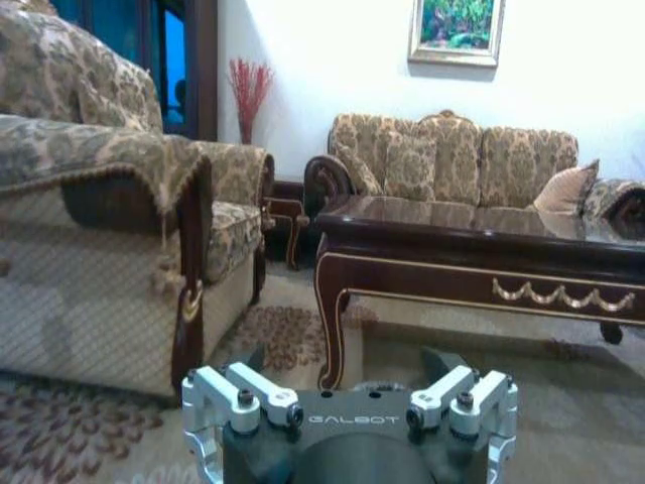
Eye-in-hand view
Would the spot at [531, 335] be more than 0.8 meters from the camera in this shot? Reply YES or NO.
YES

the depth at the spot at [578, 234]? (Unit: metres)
1.16

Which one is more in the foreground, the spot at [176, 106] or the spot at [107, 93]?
spot at [107, 93]

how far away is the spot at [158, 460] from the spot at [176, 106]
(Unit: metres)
2.58

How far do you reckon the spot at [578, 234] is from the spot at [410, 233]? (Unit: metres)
0.62

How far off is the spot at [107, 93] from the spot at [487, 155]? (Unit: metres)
2.63

